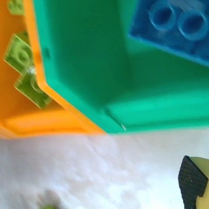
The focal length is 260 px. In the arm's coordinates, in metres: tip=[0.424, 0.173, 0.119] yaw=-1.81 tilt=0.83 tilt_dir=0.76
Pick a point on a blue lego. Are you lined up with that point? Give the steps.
Blue lego: at (204, 30)
Going straight down, the gripper lands at: (172, 130)
Offset right in the image ~ 0.021 m
Offset up in the image ~ 0.053 m
Image right, in the arm's axes = (cos(yaw), sin(yaw)) = (cos(-1.81), sin(-1.81)) = (-0.237, -0.972)
Image up, in the arm's axes = (-sin(yaw), cos(yaw)) = (0.972, -0.237)
Move = offset right * image right + offset up * image up = 0.021 * (-0.237, -0.972) + 0.053 * (0.972, -0.237) = (0.047, -0.033) m
Goal = tip + move = (0.424, 0.173) + (0.047, -0.033) = (0.471, 0.140) m
Length of the move = sqrt(0.047**2 + (-0.033)**2) = 0.057 m
Lined up (within 0.02 m)? 0.057 >= 0.02, so no
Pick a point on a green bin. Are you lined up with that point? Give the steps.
Green bin: at (73, 12)
Going straight down, the gripper lands at: (172, 130)
Offset right in the image ~ -0.053 m
Offset up in the image ~ 0.070 m
Image right, in the arm's axes = (cos(yaw), sin(yaw)) = (cos(-1.81), sin(-1.81)) = (-0.237, -0.972)
Image up, in the arm's axes = (-sin(yaw), cos(yaw)) = (0.972, -0.237)
Move = offset right * image right + offset up * image up = -0.053 * (-0.237, -0.972) + 0.070 * (0.972, -0.237) = (0.081, 0.035) m
Goal = tip + move = (0.424, 0.173) + (0.081, 0.035) = (0.505, 0.208) m
Length of the move = sqrt(0.081**2 + 0.035**2) = 0.088 m
Lined up (within 0.02 m)? 0.088 >= 0.02, so no
